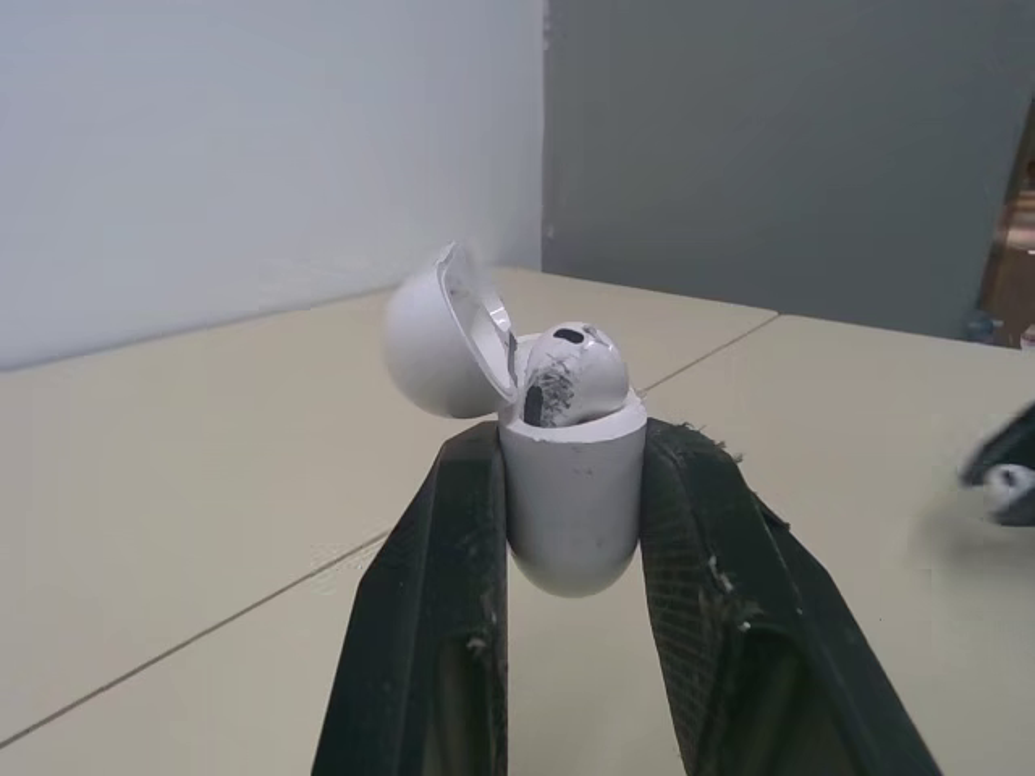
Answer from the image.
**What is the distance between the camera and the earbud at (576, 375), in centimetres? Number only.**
8.0

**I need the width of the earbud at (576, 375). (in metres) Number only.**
0.013

